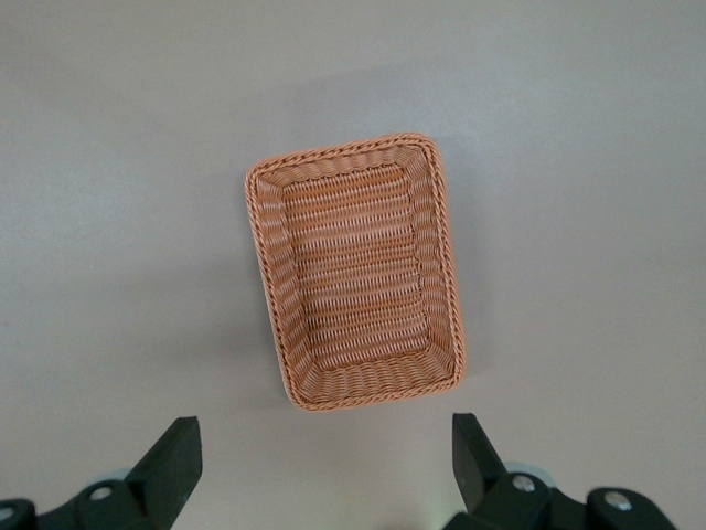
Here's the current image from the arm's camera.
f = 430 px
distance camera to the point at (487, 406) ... 64 centimeters
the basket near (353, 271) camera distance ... 60 centimeters
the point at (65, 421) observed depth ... 65 centimeters
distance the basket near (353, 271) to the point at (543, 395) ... 34 centimeters
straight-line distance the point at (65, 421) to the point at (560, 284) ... 77 centimeters
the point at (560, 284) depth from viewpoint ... 60 centimeters
